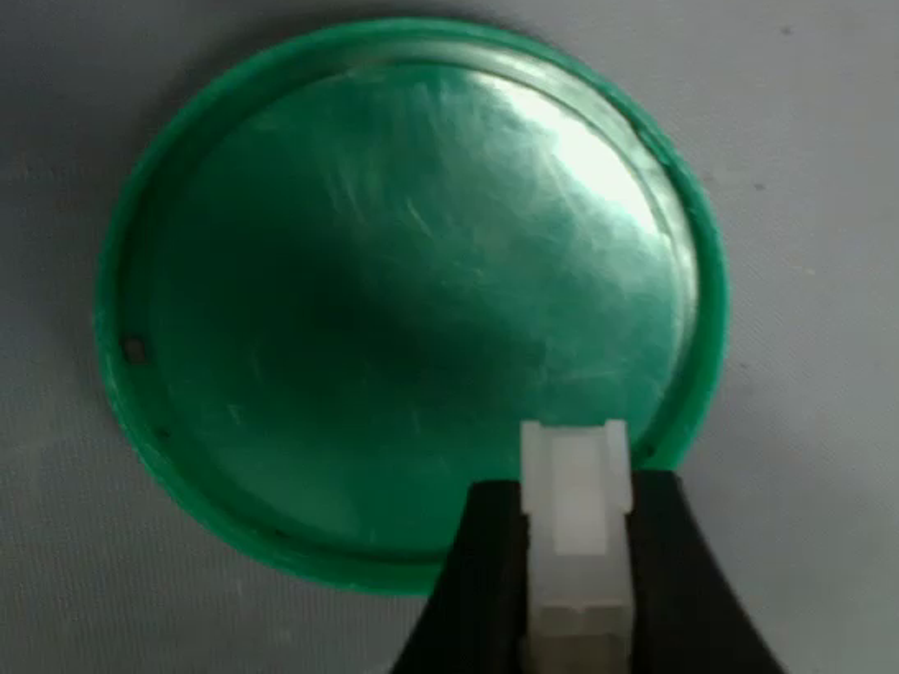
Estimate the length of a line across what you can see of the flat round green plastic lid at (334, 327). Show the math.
Actual size ≈ 8.7 cm
Endpoints: (125, 434), (677, 153)
Size in the image = √((677 - 125)² + (434 - 153)²) = 619 px
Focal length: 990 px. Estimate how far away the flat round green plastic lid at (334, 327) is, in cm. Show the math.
Distance = focal length · actual size / size in the image = 990 · 8.7 / 619 = 13.9 cm
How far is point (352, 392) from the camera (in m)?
0.15
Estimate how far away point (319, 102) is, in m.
0.13
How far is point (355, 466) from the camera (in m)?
0.15
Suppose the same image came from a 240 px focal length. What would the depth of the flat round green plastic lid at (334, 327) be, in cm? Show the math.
Distance = focal length · actual size / size in the image = 240 · 8.7 / 619 = 3.4 cm
